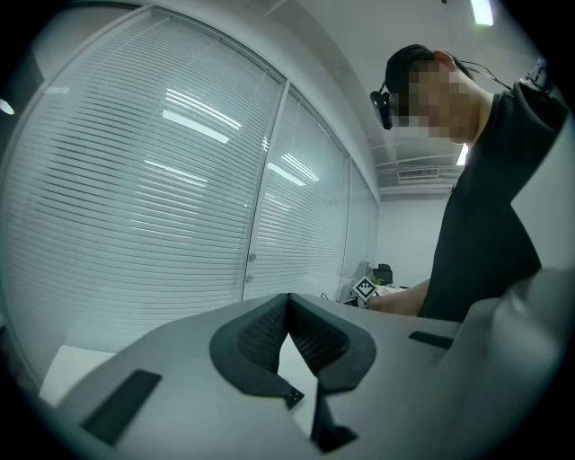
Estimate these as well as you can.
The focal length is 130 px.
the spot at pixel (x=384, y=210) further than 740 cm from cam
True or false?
false
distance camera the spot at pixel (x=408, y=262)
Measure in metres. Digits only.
2.560
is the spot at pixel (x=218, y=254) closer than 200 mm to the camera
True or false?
false
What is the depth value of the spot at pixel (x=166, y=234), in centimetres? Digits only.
38.8
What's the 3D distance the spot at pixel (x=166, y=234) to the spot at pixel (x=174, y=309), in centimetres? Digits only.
29.5
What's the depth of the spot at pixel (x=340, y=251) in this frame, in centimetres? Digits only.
137.7
